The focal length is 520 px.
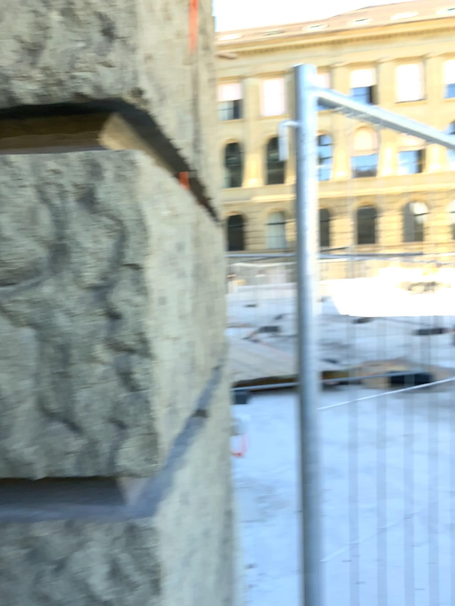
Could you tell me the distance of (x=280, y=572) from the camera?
295 centimetres

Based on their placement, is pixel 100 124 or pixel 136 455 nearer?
pixel 136 455

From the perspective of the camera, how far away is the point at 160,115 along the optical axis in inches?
33.7

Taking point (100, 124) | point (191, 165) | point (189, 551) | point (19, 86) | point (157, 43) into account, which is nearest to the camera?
point (19, 86)

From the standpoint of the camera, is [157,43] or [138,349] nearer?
[138,349]

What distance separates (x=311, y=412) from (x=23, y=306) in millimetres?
560

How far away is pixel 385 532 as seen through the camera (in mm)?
3361

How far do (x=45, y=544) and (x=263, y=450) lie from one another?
4311 millimetres

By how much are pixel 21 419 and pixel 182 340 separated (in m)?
0.32

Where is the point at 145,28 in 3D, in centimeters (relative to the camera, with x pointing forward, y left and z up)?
(76, 12, 40)

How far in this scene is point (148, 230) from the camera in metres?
0.72

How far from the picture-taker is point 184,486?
3.03 feet

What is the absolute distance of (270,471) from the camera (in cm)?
437

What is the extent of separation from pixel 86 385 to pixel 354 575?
9.11 feet

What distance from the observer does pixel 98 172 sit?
2.24 feet

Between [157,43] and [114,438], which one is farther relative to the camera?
[157,43]

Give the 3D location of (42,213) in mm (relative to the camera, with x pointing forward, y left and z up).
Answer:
(698, 249, 121)

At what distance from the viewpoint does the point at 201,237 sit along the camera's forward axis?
1340 millimetres

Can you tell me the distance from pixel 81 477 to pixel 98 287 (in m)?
0.29

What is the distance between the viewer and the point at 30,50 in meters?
0.69

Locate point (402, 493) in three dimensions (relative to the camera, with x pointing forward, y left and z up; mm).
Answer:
(3890, -1315, -1434)

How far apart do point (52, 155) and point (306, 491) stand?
2.54 feet

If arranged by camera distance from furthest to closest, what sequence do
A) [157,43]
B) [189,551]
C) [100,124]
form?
1. [189,551]
2. [157,43]
3. [100,124]
